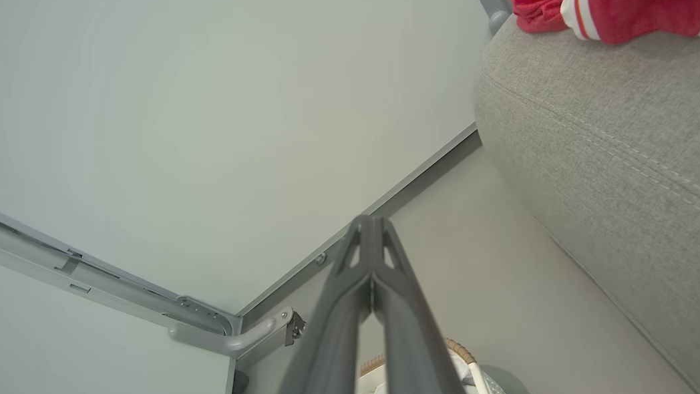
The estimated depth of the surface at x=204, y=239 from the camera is seven hundred seventy-one millimetres.
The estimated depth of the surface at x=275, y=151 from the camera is six hundred seventy-four millimetres.
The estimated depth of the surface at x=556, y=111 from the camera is two hundred forty-three millimetres.
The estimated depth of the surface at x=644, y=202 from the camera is one hundred eighty-one millimetres.
